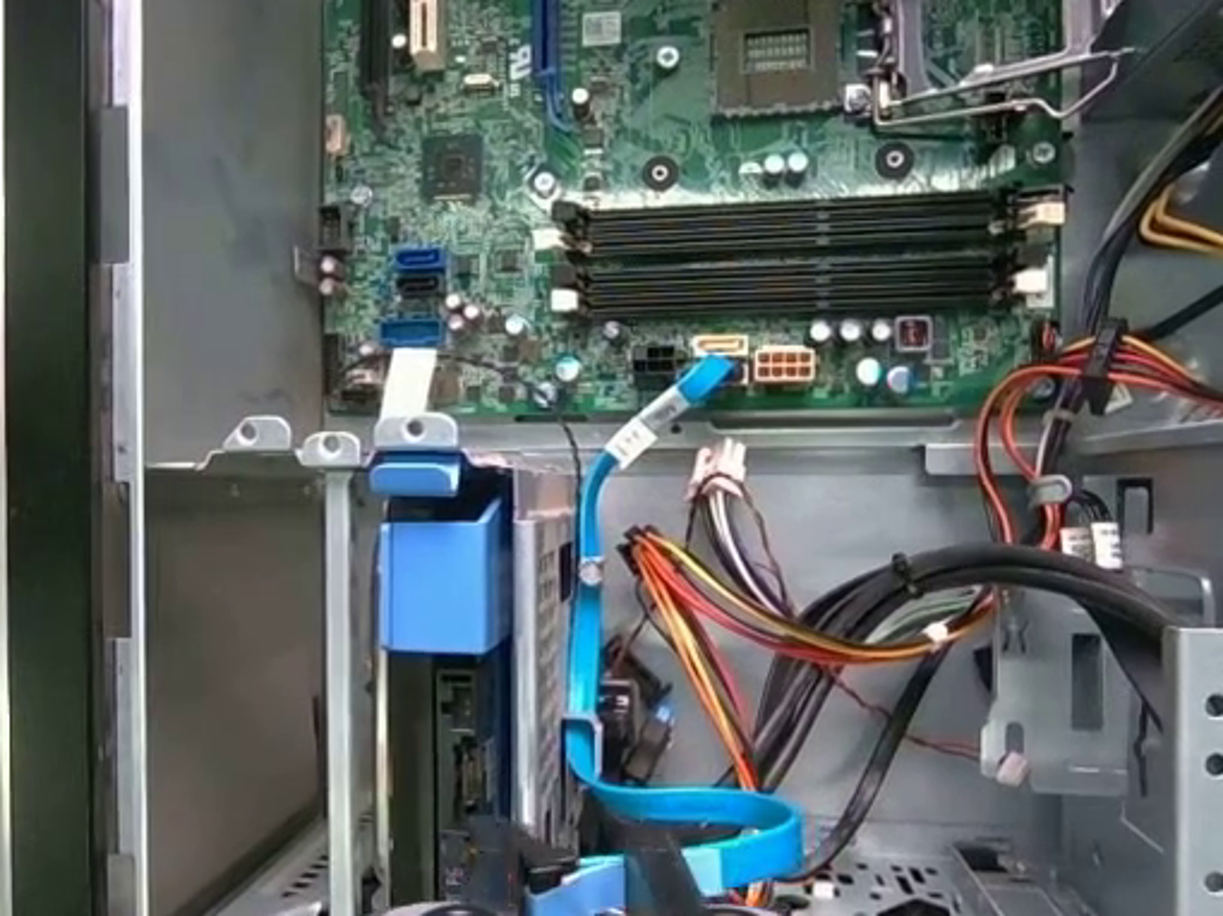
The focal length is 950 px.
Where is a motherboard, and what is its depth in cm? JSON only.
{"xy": [634, 142], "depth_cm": 32.5}
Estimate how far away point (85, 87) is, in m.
0.189
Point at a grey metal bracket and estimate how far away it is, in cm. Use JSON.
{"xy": [1219, 665], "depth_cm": 16.0}
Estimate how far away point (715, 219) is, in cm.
31.4
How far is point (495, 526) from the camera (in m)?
0.198
